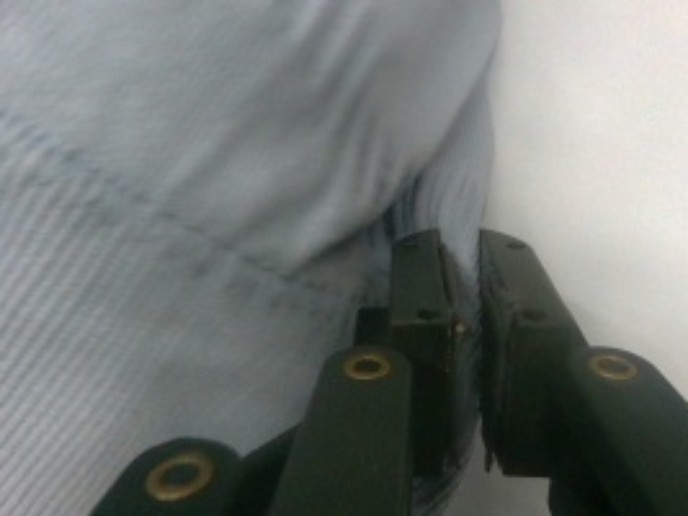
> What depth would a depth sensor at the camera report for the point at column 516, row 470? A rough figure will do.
Estimated at 79 millimetres.
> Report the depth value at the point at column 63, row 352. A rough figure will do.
Its depth is about 122 millimetres.
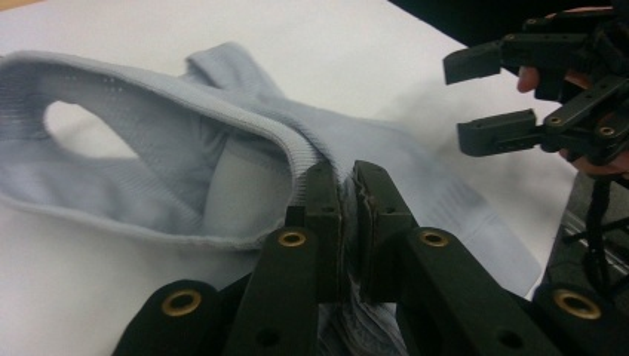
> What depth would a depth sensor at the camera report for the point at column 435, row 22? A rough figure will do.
Estimated at 487 millimetres.
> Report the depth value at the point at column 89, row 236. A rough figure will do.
Its depth is about 200 millimetres.
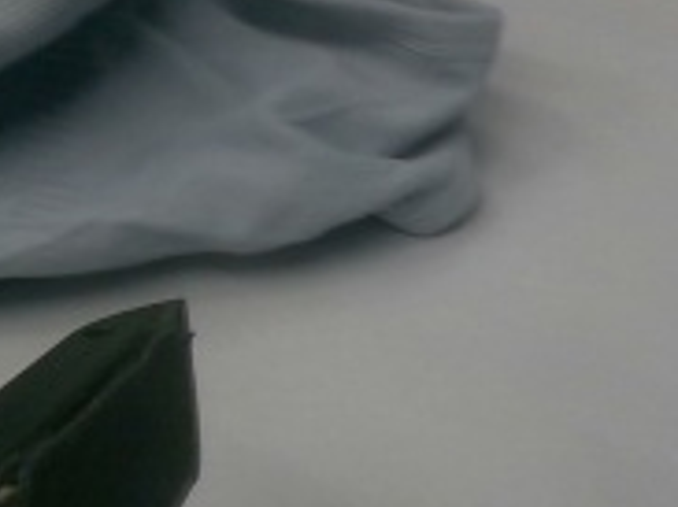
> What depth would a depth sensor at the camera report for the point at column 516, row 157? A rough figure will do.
Estimated at 286 millimetres.
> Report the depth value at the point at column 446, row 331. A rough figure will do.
Its depth is about 224 millimetres.
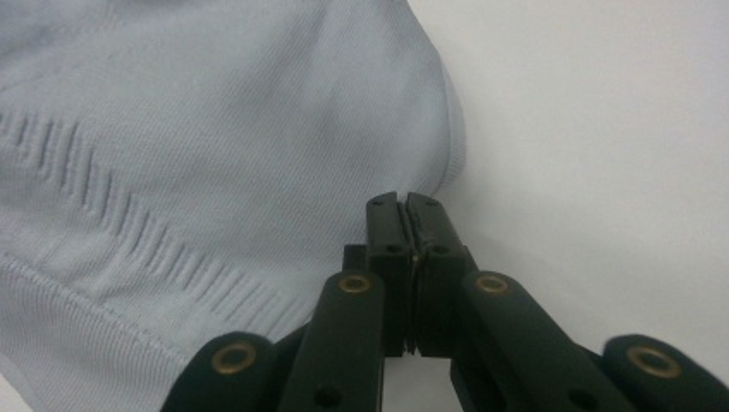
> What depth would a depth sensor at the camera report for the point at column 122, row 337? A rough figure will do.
Estimated at 105 millimetres.
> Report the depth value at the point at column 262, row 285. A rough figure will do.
Its depth is about 122 millimetres.
